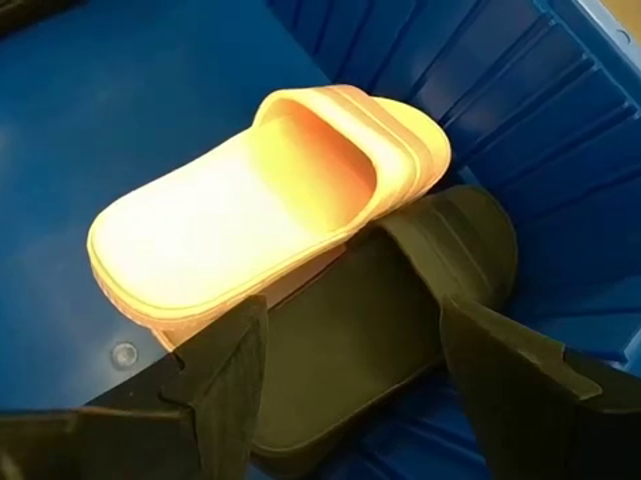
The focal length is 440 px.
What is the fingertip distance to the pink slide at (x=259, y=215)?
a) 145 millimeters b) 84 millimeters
a
